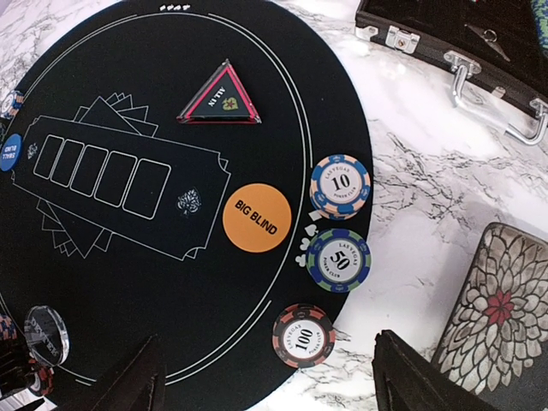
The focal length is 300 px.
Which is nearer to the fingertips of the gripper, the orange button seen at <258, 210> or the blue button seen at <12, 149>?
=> the orange button
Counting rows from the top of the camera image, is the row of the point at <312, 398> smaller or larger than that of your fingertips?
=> larger
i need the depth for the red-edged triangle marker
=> 229 mm
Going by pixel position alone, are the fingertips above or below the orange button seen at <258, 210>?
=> below
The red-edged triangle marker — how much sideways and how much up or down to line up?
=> left 37 mm, up 61 mm
